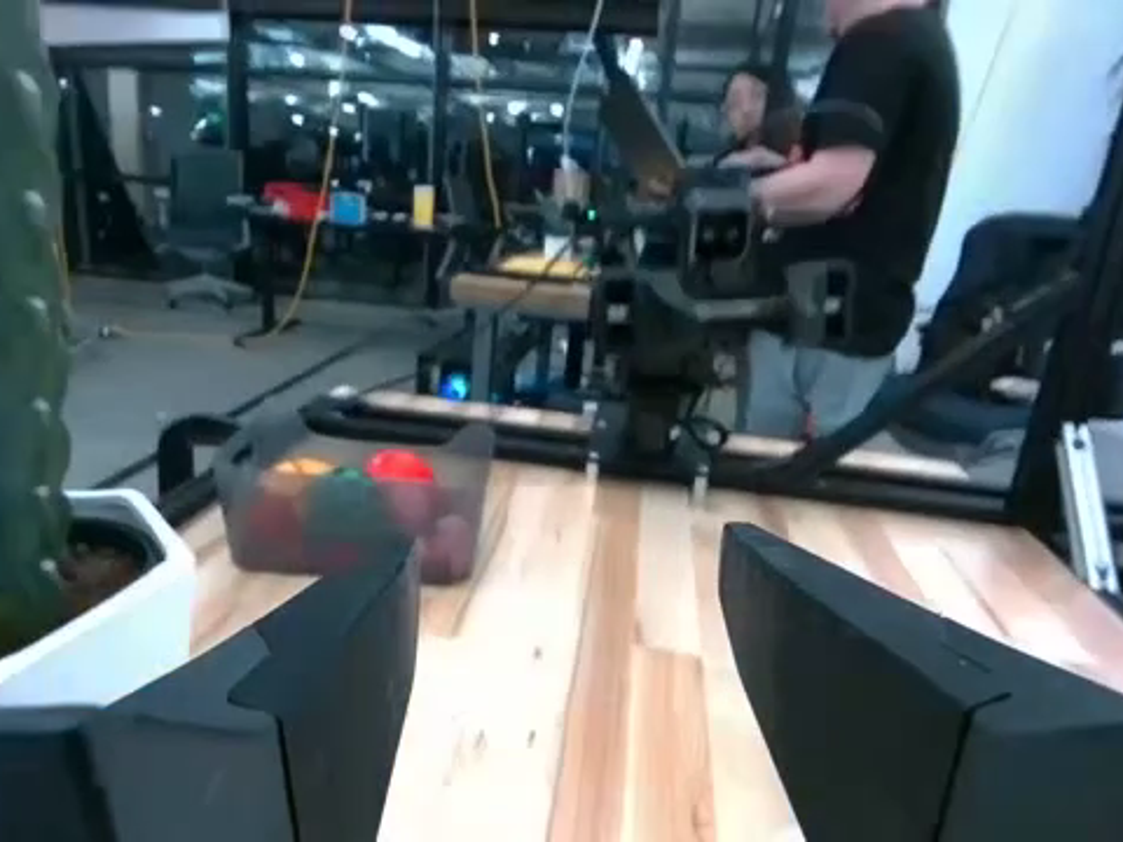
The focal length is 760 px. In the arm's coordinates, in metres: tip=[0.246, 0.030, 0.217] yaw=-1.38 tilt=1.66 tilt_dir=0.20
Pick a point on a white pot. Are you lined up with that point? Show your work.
White pot: pixel (122, 644)
Going straight down, the gripper lands: below the image
Offset right in the image: about -0.121 m
Offset up in the image: about 0.109 m
Image right, in the arm's axes = (cos(yaw), sin(yaw)) = (cos(-1.38), sin(-1.38)) = (0.190, -0.982)
Image up, in the arm's axes = (-sin(yaw), cos(yaw)) = (0.982, 0.190)
Move = offset right * image right + offset up * image up = -0.121 * (0.190, -0.982) + 0.109 * (0.982, 0.190) = (0.084, 0.140) m
Target = tip + move = (0.246, 0.030) + (0.084, 0.140) = (0.330, 0.170) m
Length of the move = sqrt(0.084^2 + 0.140^2) = 0.163 m
Lined up (within 0.02 m)? 0.163 >= 0.02, so no
